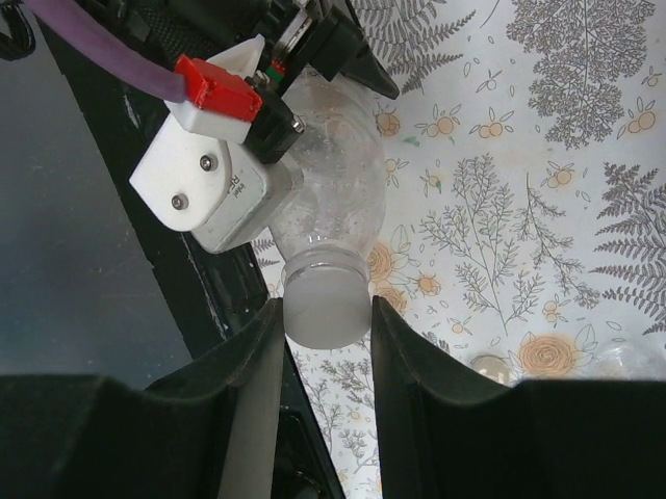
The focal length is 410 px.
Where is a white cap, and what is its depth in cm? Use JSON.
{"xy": [327, 298], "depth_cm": 13.8}
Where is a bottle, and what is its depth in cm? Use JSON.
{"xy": [325, 233], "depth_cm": 17.3}
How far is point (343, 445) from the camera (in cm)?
44.2
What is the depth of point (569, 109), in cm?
28.4
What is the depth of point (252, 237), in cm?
15.8
